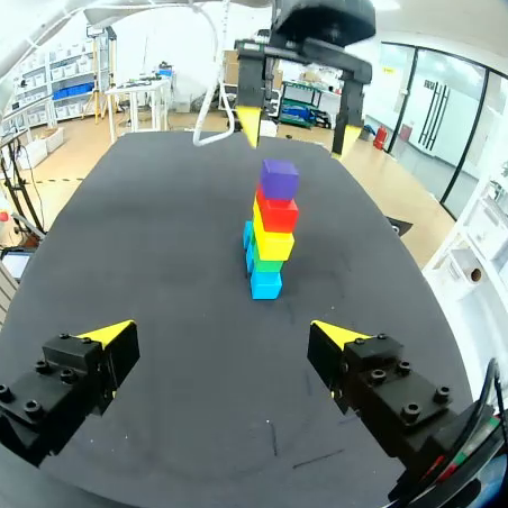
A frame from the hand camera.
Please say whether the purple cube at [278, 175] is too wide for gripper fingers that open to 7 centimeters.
no
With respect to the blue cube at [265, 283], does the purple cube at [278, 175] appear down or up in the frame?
up
